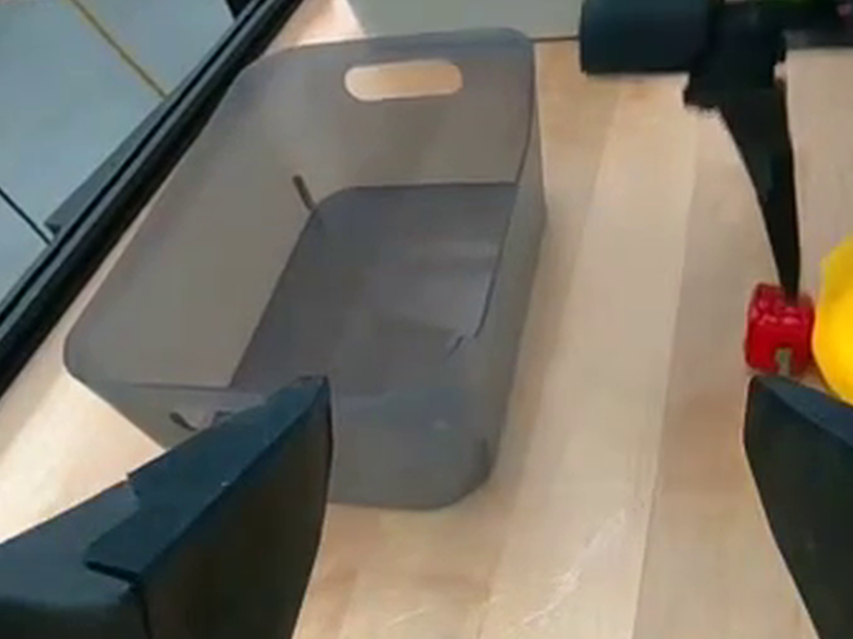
Which side of the frame, right or left, holds the red pepper at (x=778, y=318)? Answer: right
In the camera image, with column numbers increasing rightward, does the red pepper at (x=778, y=318) have a smaller or larger column number than the gripper? Answer: larger
